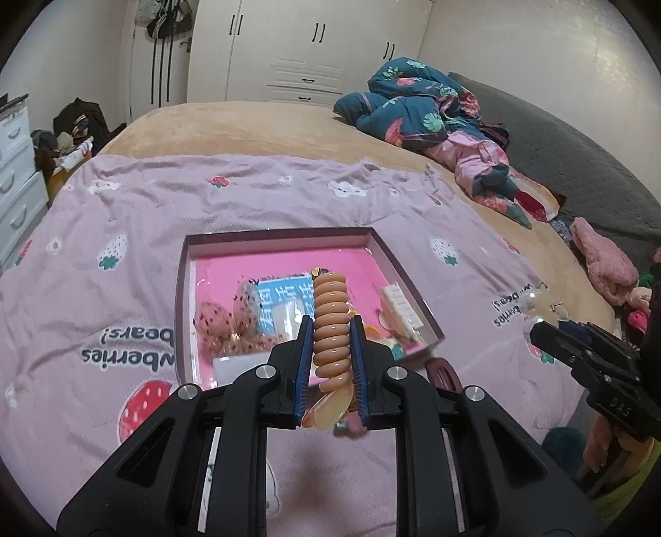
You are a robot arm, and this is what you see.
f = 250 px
The range from the camera to point (169, 276) is 29.2 cm.
The range from the camera to point (403, 321) is 30.1 cm.
The range from the camera to point (447, 377) is 26.9 cm.
The range from the camera to point (519, 390) is 26.7 cm.
